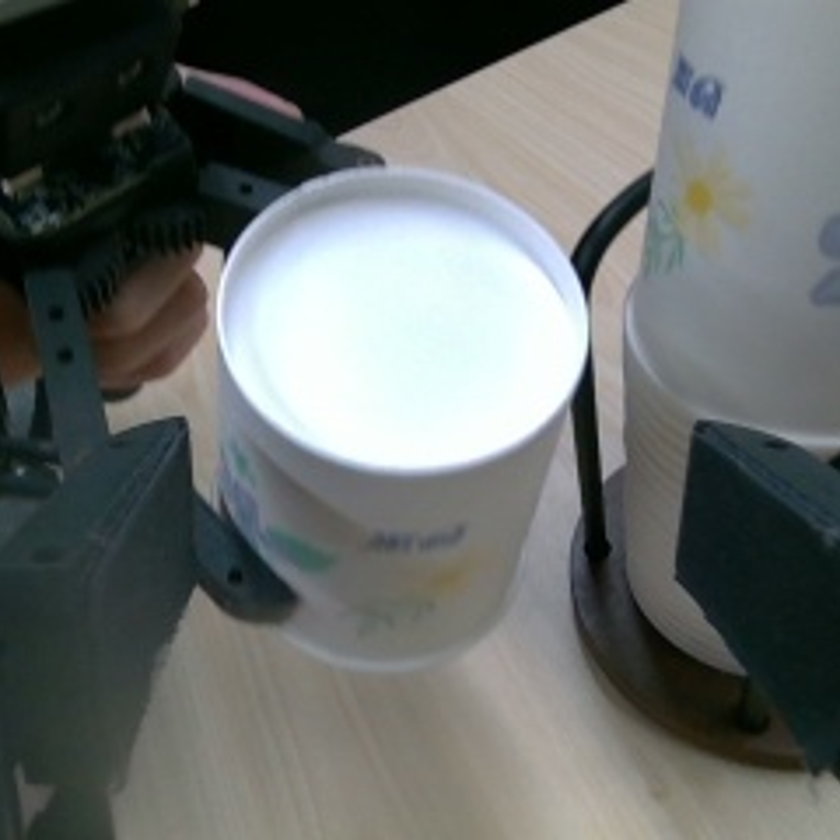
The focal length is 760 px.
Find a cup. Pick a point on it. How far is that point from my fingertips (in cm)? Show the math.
Where the fingertips would meet: at (430, 463), depth ~ 11.2 cm
Cup: at (404, 306), depth ~ 11.2 cm
Ahead = object depth - fingertip depth = 11.2 - 11.2 = 0.0 cm
Right of the fingertips ~ -0.4 cm
Down from the fingertips ~ -2.3 cm
Distance = sqrt(ahead**2 + right**2 + down**2) = sqrt(0.0**2 + (-0.4)**2 + (-2.3)**2) = 2.3 cm
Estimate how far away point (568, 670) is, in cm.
23.2
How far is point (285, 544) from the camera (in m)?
0.127
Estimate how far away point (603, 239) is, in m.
0.165
